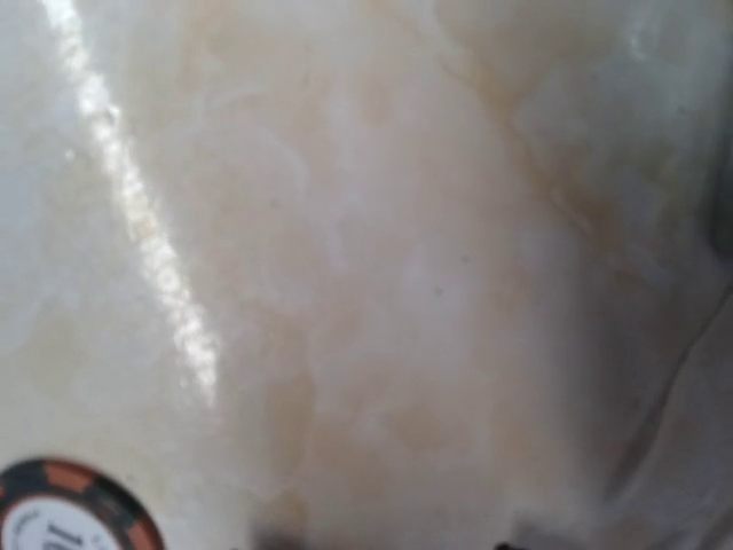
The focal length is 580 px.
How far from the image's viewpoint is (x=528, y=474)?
0.099 m

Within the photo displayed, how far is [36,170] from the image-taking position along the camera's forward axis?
0.294 ft

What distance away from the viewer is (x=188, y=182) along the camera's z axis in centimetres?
9.0

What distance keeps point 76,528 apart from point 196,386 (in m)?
0.041

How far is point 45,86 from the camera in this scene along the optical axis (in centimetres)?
8.7

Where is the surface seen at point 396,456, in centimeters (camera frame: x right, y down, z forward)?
(0.6, 3.1, 9.8)

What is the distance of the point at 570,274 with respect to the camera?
93mm

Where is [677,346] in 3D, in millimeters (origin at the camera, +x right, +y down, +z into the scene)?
(56, 13, 95)

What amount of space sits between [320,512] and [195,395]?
31mm

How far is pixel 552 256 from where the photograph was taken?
9.3 centimetres

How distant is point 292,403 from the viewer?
0.317ft

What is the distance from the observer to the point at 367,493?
0.327ft

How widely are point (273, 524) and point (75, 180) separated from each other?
69 mm

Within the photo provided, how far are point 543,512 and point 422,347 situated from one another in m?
0.040

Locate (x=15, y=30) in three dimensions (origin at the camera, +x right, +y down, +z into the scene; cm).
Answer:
(-5.8, -4.1, 8.5)

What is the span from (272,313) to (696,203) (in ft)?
0.243

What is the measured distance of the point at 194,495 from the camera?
100mm

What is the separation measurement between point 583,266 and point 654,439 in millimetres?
36
